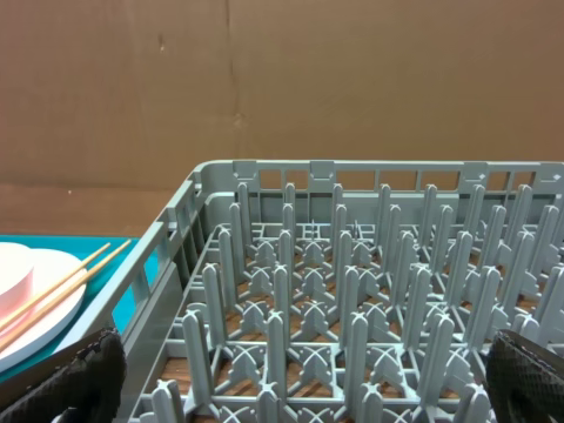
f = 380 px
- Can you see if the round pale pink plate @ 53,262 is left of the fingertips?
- yes
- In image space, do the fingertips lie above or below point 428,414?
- above
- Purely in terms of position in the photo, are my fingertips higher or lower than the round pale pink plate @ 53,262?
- lower
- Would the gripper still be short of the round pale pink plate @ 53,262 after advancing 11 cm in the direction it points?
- yes
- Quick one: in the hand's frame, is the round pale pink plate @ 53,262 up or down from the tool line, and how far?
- down 14.4 cm
